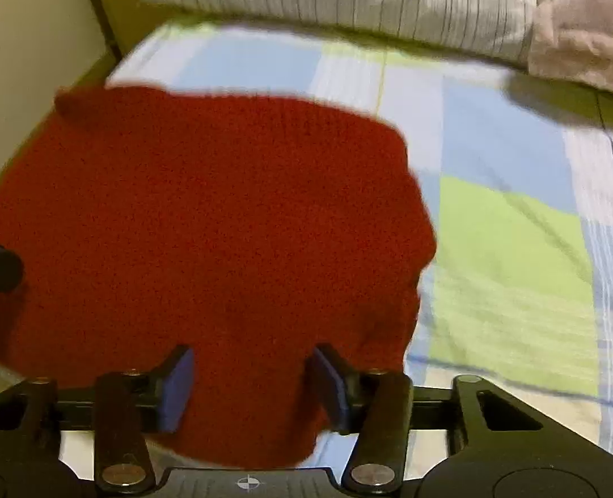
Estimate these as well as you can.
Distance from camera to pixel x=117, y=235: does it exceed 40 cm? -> no
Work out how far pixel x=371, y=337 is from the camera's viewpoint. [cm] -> 19.4 cm
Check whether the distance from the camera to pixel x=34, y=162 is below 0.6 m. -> yes
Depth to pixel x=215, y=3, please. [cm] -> 46.4 cm
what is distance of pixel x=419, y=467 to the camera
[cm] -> 22.0 cm
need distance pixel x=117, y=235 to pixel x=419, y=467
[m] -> 0.214 m
